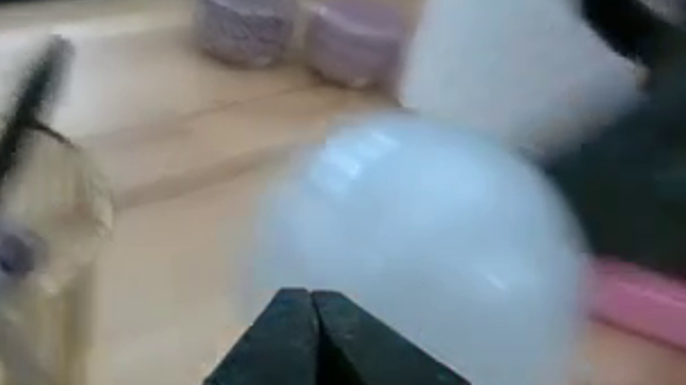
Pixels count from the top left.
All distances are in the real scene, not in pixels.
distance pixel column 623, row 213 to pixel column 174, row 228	20.8 cm
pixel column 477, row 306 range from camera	13.8 cm
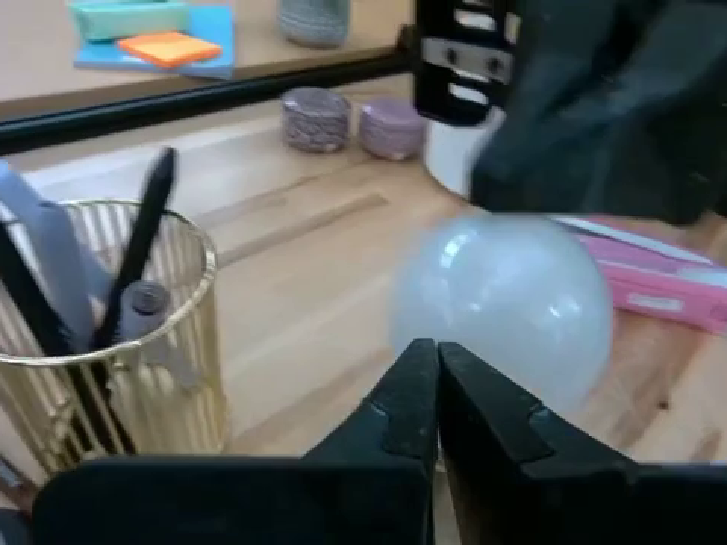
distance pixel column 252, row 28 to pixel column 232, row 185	36.4 cm
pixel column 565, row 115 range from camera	11.9 cm
